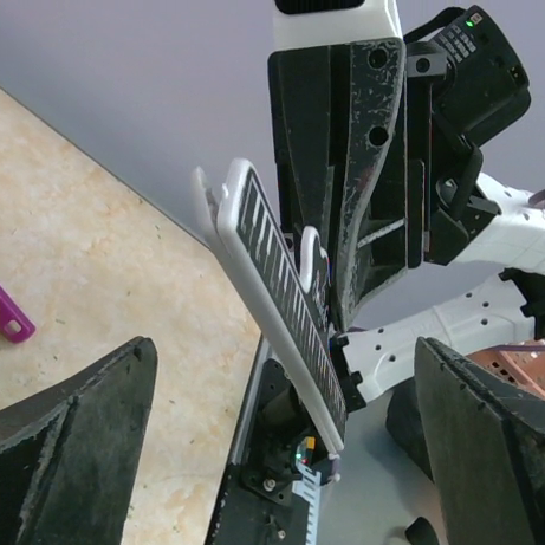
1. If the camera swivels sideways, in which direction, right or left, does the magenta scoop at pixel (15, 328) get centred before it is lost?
left
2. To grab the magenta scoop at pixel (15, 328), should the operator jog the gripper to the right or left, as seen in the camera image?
left
